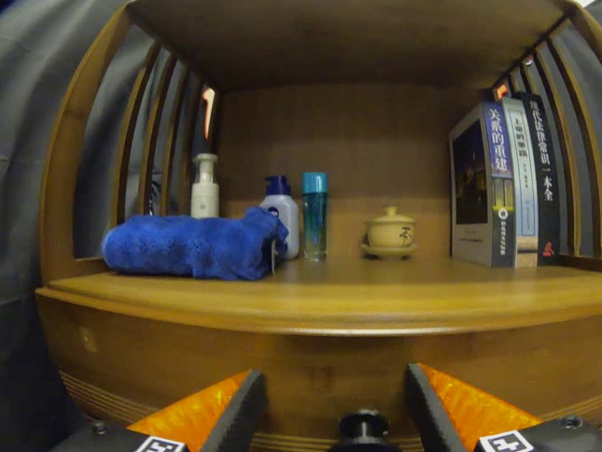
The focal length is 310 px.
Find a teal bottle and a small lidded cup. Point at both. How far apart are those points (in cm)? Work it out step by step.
Teal bottle: pixel (315, 216), depth ≈ 45.8 cm
Small lidded cup: pixel (390, 233), depth ≈ 44.6 cm
Difference across the image ≈ 11.7 cm
Depth difference = 45.8 - 44.6 = 1.2 cm
Total distance = √(difference across the image² + depth difference²) = √(11.7² + 1.2²) = 11.8 cm
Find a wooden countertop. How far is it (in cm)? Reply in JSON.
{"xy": [366, 295], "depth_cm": 21.2}
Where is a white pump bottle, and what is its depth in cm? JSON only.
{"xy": [205, 187], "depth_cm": 44.7}
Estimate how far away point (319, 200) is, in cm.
45.3
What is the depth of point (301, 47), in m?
0.381
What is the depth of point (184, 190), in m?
0.433
